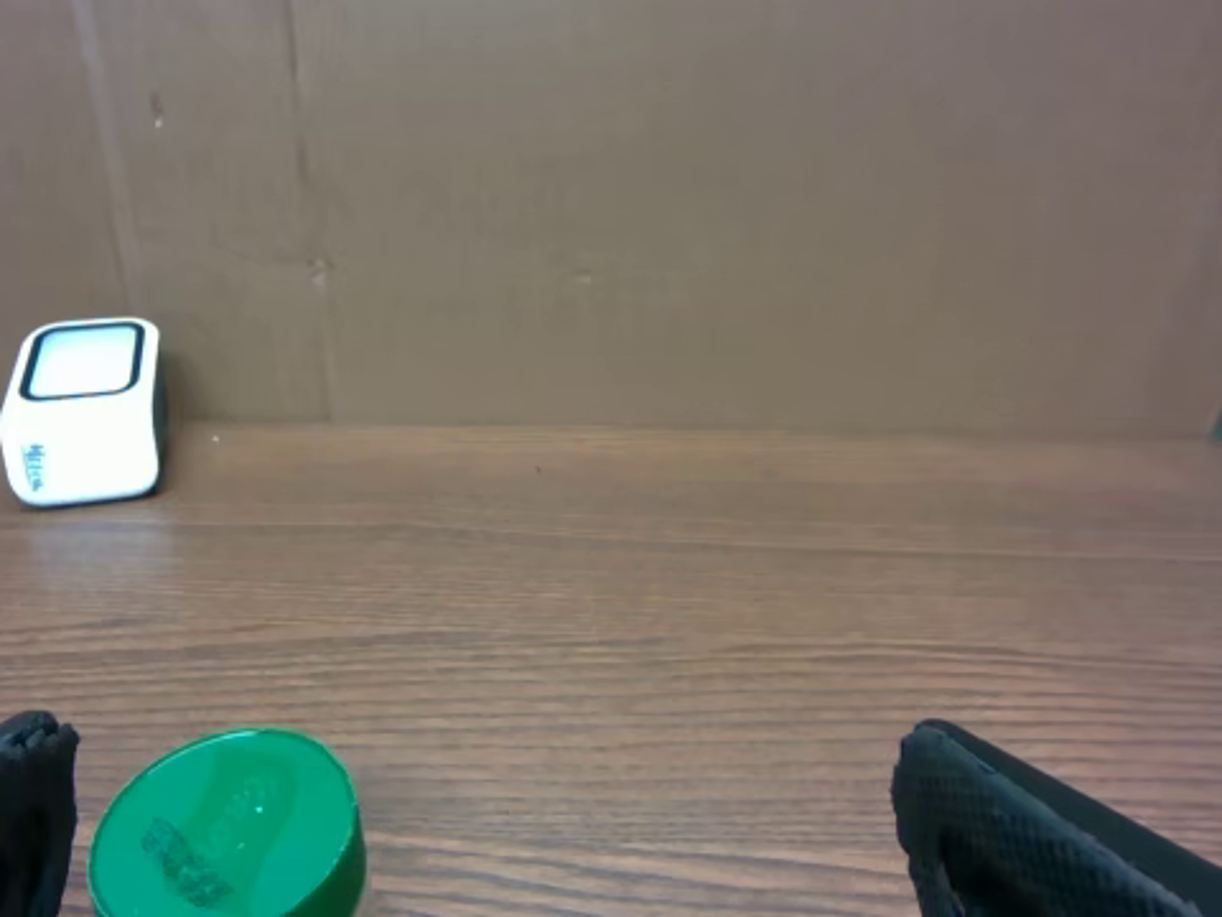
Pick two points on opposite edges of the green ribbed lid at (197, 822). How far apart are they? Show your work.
Physical size ≈ 6.5 cm
Endpoints: (103, 822), (357, 822)
Size in pixels = 357 - 103 = 254 px
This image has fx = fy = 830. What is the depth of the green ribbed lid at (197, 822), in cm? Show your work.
Depth = focal length * physical size / size in pixels = 830 * 6.5 / 254 = 21.2 cm
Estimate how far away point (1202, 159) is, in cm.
51.7
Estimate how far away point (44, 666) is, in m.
0.389
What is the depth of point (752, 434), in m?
0.616
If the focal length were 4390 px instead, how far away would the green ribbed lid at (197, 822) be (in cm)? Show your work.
Depth = focal length * physical size / size in pixels = 4390 * 6.5 / 254 = 112.3 cm
